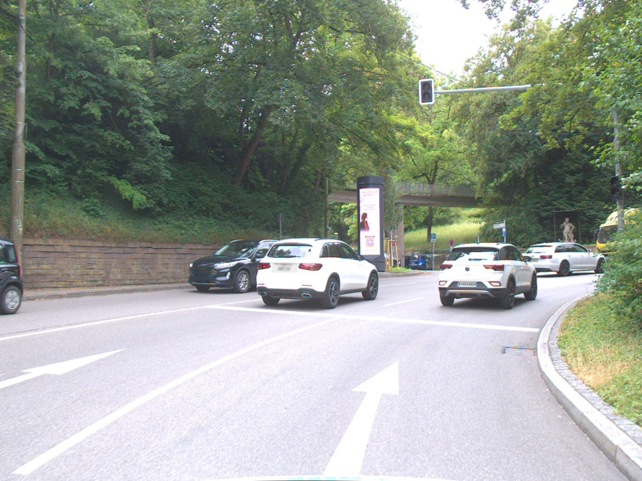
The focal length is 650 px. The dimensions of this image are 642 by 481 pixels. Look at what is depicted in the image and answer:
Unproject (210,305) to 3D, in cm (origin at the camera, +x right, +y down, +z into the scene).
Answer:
(-270, 150, 1572)

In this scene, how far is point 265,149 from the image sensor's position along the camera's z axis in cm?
3456

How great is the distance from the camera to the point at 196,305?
51.6ft

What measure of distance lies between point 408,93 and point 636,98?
67.3 ft

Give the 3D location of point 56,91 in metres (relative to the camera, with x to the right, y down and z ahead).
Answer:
(-9.36, -5.04, 22.70)

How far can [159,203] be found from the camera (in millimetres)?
27299

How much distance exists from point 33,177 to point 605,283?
62.8ft

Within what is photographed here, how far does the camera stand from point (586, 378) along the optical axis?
7124 mm

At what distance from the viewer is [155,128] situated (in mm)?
26158

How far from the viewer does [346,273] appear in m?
16.4

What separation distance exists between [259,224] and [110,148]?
332 inches

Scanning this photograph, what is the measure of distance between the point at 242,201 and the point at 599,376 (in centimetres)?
2484

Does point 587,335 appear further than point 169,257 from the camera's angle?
No

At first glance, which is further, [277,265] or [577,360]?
[277,265]

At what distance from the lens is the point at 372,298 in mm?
18343

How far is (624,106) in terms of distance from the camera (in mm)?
7879

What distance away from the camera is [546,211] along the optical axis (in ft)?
177

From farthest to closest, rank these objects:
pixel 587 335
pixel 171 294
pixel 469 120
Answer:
pixel 469 120 > pixel 171 294 > pixel 587 335

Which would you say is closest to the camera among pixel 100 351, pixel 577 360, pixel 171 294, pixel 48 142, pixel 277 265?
pixel 577 360

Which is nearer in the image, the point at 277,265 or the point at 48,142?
the point at 277,265

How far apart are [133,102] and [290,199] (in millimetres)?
12957

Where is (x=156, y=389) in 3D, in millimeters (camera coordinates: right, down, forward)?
(-1687, 1458, 6616)

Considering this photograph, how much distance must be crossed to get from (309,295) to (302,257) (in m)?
0.84
